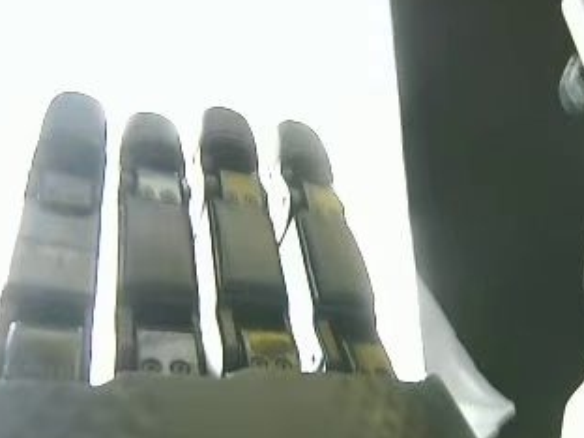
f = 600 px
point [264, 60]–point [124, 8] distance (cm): 9.2
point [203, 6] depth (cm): 39.6
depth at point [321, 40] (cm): 44.5
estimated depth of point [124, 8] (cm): 37.1
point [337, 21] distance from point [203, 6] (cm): 10.3
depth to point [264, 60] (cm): 42.1
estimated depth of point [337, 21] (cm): 45.2
